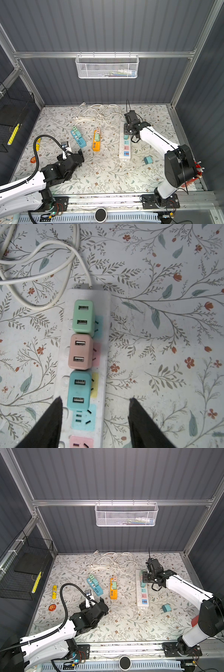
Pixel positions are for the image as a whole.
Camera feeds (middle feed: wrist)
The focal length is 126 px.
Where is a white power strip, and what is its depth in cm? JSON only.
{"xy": [63, 348], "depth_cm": 20.0}
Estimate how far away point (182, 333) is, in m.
0.224
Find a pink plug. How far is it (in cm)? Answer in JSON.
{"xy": [80, 352], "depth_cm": 15.1}
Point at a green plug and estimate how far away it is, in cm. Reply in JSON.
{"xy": [83, 316], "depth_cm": 15.9}
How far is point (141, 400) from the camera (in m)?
0.209
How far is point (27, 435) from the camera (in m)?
0.066
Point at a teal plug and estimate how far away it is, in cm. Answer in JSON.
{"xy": [79, 390], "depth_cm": 14.5}
